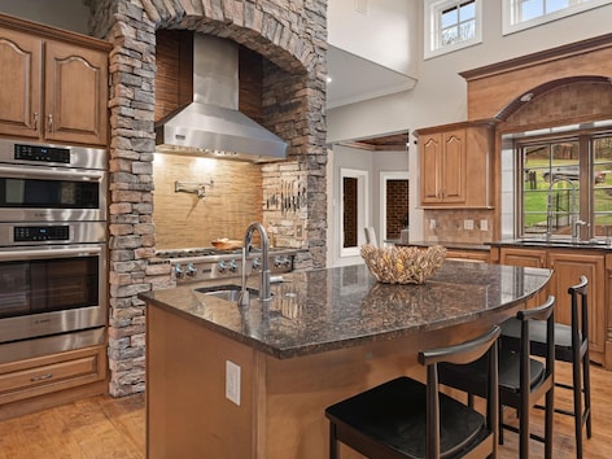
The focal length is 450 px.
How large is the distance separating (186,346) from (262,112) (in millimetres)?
3724

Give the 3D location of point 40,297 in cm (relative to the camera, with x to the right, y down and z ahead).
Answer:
(-173, 45, 310)

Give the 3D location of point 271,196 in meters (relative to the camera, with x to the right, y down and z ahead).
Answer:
(-0.36, -0.36, 4.90)

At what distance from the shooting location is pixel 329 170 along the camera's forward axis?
25.4 ft

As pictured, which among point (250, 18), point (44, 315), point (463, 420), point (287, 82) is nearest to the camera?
point (463, 420)

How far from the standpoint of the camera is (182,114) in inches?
153

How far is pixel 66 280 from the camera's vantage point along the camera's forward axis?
319 centimetres

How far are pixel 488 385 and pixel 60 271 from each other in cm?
284

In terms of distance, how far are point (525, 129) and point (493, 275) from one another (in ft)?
9.54

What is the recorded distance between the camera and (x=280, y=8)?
167 inches

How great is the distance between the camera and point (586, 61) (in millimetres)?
3914

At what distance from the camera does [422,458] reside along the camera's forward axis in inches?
48.7

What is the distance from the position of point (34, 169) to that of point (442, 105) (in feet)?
14.3

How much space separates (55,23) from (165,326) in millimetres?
3196

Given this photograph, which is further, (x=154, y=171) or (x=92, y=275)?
(x=154, y=171)

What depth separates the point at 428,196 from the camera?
211 inches

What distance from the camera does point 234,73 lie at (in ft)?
14.7

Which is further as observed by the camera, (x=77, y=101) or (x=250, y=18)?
(x=250, y=18)

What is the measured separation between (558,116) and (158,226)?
415cm

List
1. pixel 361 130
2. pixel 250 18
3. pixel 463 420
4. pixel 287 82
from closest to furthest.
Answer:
pixel 463 420, pixel 250 18, pixel 287 82, pixel 361 130

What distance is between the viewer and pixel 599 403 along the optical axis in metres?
2.87

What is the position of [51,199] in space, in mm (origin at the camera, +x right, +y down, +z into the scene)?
(-1673, -200, 3115)

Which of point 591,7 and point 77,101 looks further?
point 591,7
